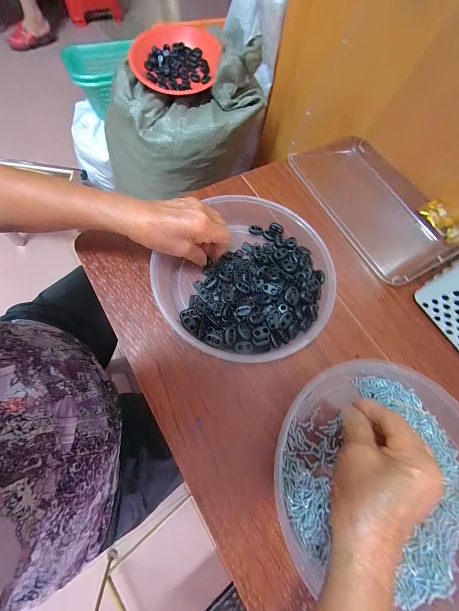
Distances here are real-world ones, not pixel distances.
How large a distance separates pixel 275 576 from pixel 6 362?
326 mm

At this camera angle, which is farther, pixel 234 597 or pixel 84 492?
pixel 234 597

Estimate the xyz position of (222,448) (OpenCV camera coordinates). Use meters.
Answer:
(-0.008, 0.159, 0.250)

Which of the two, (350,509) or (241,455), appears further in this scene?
(241,455)

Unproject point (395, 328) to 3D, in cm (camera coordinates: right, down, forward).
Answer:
(24.6, 3.5, 34.3)

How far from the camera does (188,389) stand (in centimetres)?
26.8

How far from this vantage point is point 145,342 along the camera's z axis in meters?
0.280

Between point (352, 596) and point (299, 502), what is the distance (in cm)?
9.6

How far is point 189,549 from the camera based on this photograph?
0.617 m

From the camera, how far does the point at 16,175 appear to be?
0.745 feet

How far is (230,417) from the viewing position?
26.4 cm

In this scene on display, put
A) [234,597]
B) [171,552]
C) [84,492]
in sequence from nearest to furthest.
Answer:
1. [84,492]
2. [234,597]
3. [171,552]

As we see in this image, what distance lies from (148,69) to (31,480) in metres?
0.700

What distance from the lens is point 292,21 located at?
0.513m

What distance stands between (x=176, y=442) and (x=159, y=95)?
612mm

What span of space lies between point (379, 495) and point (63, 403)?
287 mm

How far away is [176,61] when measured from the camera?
488 mm

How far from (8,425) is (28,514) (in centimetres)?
6.9

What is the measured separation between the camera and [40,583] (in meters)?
0.207

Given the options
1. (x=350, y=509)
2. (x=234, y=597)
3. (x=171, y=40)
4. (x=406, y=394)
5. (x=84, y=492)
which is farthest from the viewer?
(x=171, y=40)

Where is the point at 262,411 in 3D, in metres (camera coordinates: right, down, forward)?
(0.038, 0.127, 0.269)

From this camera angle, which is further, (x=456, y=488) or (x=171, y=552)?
(x=171, y=552)

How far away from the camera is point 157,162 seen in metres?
0.516
